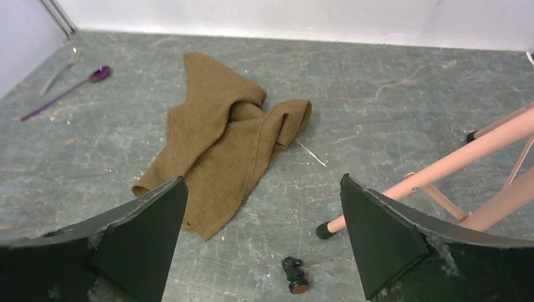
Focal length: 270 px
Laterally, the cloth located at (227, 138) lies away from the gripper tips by 2.5 in left.
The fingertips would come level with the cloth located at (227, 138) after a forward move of 8.8 in.
